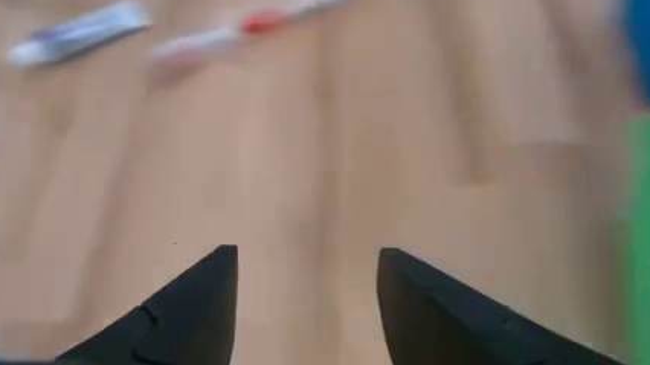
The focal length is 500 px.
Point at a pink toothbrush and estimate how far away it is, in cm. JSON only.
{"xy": [261, 16], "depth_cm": 35.6}
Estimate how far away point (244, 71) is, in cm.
34.0
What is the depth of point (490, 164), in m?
0.267
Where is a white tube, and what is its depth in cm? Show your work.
Pixel: (77, 32)
Edges: (10, 61), (145, 10)
Apparent size = √((145 − 10)² + (61 − 10)²) = 144 px
Physical size ≈ 10.9 cm
Depth = focal length × physical size / apparent size = 500 × 10.9 / 144 = 37.8 cm
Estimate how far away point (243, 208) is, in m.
0.280
